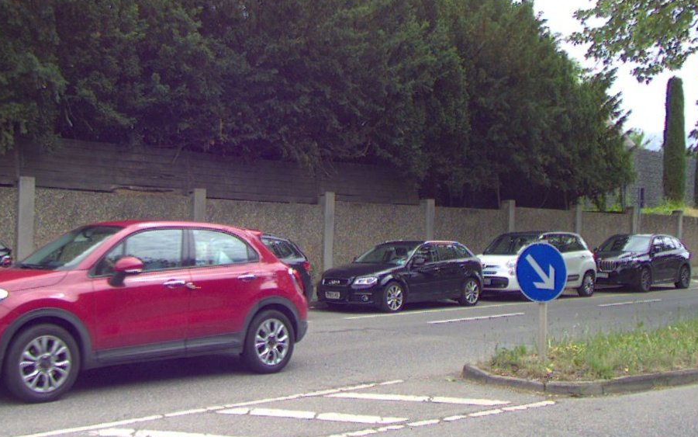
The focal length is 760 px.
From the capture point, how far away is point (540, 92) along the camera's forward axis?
2726cm

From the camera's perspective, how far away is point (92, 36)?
14070 mm

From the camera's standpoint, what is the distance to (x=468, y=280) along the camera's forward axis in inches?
691

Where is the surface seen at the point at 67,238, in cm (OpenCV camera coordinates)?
(-551, 39, 1429)

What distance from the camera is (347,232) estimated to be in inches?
791

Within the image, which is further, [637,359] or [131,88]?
[131,88]

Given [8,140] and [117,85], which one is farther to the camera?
[117,85]

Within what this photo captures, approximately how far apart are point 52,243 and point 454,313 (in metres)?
7.67

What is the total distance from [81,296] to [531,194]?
25.2 m

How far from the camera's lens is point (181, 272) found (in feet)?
24.3

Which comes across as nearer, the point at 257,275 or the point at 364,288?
the point at 257,275

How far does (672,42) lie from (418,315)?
897 centimetres

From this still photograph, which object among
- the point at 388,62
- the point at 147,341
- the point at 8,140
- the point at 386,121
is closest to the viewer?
the point at 147,341

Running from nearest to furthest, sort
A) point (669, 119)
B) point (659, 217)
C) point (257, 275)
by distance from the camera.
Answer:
point (257, 275) < point (659, 217) < point (669, 119)

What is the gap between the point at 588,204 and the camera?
106 ft

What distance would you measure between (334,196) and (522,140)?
27.0ft

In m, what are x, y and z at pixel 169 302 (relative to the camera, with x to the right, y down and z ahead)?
(-1.74, 0.79, 7.24)

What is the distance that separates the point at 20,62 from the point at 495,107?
1385cm

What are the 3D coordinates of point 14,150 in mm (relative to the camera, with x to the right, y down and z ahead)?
(-6450, -1268, 13941)

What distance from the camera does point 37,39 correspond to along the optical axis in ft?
45.7

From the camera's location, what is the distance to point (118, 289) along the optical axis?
680cm

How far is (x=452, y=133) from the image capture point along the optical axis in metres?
22.6

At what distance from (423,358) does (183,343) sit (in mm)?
2926
